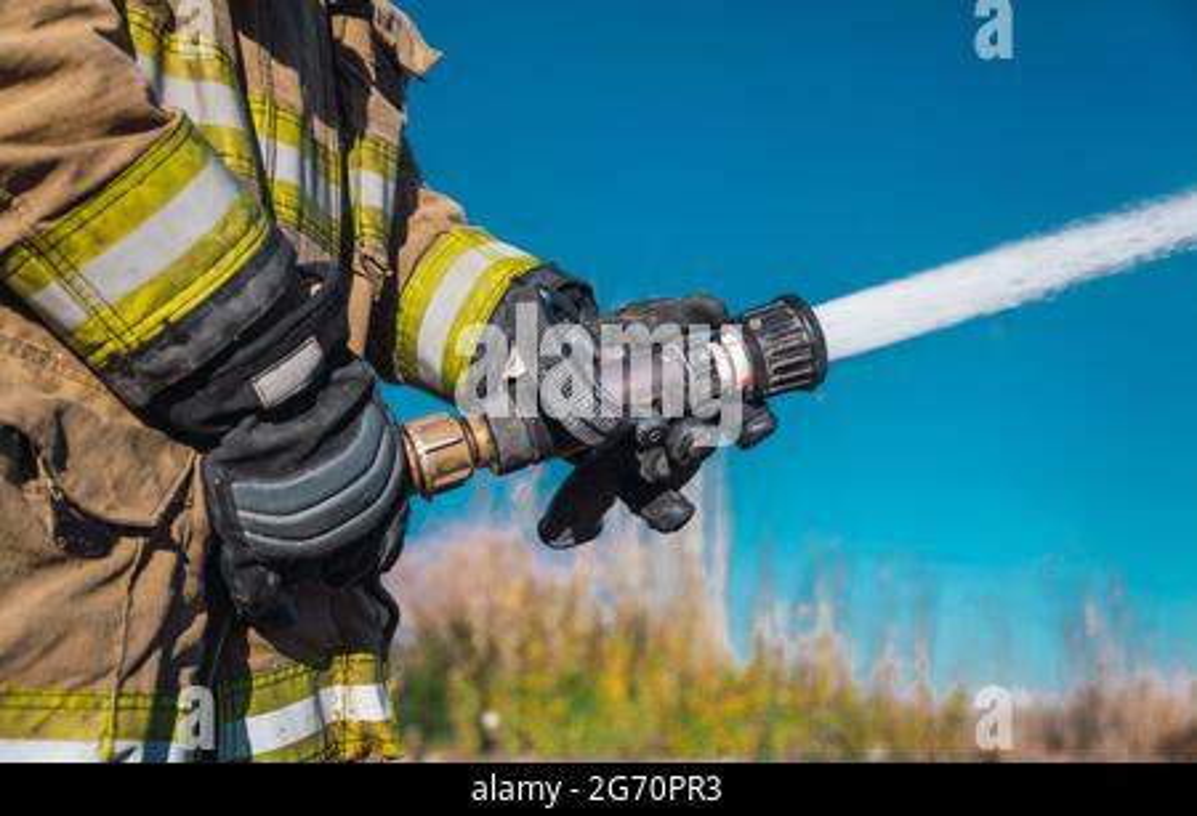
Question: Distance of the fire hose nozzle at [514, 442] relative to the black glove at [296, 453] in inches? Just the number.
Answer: 7

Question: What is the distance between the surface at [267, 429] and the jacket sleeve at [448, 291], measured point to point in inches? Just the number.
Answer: 12

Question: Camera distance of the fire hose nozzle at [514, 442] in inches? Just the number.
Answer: 45

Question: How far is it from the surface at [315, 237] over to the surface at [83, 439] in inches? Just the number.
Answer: 9

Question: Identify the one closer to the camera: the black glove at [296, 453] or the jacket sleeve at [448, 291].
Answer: black glove

